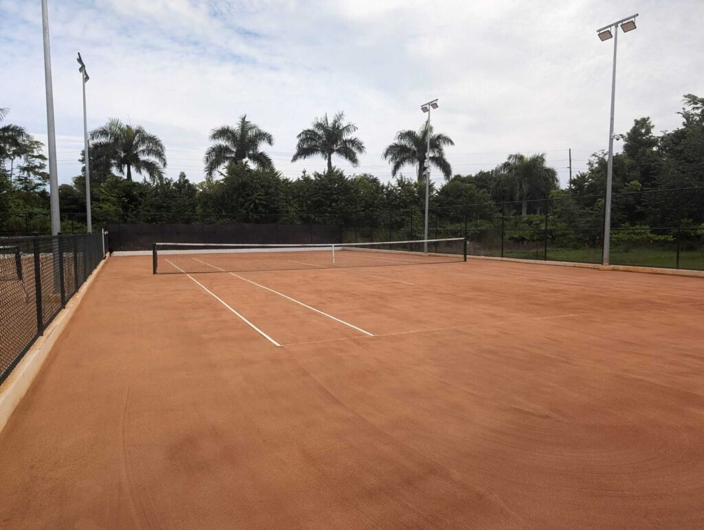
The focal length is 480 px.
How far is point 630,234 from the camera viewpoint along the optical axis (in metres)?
24.2

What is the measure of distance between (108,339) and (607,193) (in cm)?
1835

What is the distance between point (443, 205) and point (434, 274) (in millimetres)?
27870

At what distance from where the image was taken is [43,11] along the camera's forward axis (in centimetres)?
1122

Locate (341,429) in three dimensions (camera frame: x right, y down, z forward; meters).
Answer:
(-0.09, 1.38, 4.05)

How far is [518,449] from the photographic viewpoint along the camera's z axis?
3.68 meters

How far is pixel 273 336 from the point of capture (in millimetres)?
7418

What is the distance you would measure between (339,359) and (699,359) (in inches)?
176

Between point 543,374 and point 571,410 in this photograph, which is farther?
point 543,374

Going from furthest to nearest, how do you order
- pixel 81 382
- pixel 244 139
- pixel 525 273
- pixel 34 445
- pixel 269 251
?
pixel 244 139
pixel 269 251
pixel 525 273
pixel 81 382
pixel 34 445

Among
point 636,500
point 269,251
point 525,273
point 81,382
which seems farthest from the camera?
point 269,251

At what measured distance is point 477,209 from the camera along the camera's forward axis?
113 feet

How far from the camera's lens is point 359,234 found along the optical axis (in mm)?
38781

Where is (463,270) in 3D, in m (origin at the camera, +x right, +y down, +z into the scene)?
(4.54, 0.22, 19.66)

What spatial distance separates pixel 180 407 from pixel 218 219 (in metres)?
33.9

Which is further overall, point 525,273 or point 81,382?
point 525,273

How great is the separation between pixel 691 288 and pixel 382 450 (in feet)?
44.7

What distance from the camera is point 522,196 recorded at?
48.2 m

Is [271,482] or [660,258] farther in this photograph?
[660,258]

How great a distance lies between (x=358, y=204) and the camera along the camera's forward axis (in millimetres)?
41281

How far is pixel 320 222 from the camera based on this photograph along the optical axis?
4050 centimetres

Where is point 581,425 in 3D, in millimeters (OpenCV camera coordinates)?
(1958, 1364, 4117)

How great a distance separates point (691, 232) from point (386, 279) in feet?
51.2
